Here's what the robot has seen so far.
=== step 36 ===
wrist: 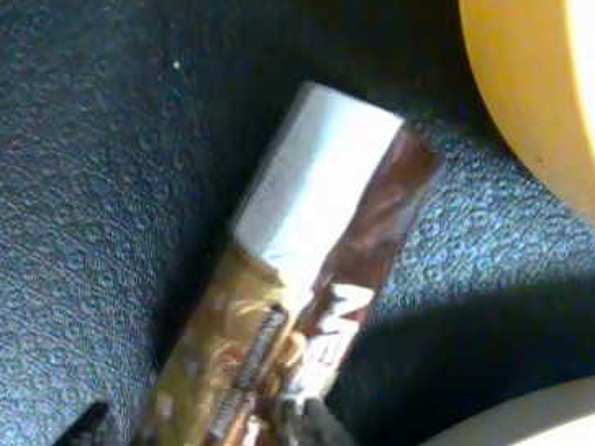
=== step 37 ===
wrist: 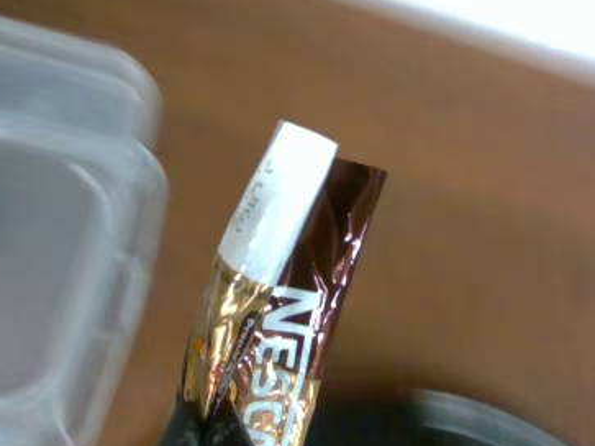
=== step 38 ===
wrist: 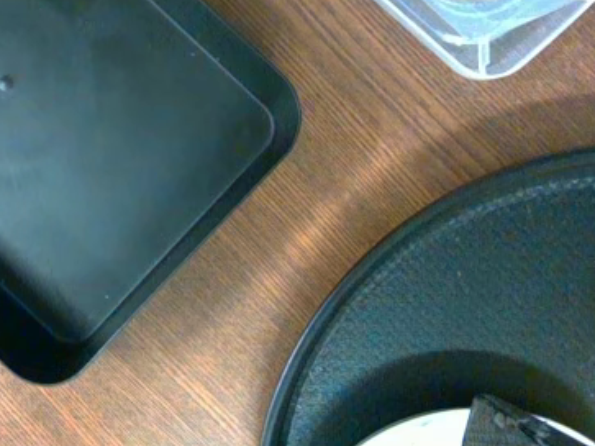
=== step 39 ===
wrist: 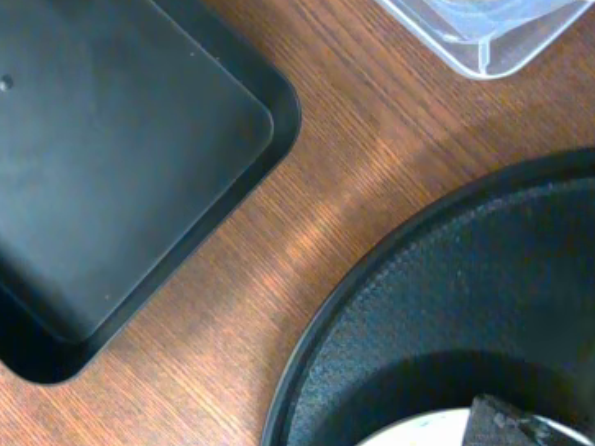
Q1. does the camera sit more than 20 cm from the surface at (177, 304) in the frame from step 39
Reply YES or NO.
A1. YES

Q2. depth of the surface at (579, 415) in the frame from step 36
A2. roughly 10.0 cm

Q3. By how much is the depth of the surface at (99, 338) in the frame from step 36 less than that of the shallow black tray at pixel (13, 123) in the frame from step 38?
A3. 16.2 cm

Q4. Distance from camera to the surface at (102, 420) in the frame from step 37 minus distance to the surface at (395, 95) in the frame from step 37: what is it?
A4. roughly -12.6 cm

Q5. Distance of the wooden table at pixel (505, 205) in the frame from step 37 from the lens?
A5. roughly 38.9 cm

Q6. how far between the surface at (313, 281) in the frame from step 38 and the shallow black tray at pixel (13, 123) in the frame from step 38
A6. roughly 18.0 cm

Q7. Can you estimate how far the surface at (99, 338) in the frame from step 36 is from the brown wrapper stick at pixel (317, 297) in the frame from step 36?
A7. roughly 4.6 cm

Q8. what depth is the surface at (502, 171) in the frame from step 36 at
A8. roughly 10.6 cm

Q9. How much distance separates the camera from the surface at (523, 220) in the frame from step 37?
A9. roughly 38.8 cm

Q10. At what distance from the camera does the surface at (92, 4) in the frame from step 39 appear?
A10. roughly 26.3 cm

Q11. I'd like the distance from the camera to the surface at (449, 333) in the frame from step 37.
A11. roughly 34.5 cm

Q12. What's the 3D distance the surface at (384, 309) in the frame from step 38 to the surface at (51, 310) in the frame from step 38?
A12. roughly 17.8 cm

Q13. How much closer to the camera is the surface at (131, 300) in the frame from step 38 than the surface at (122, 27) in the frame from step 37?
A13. 9.5 cm

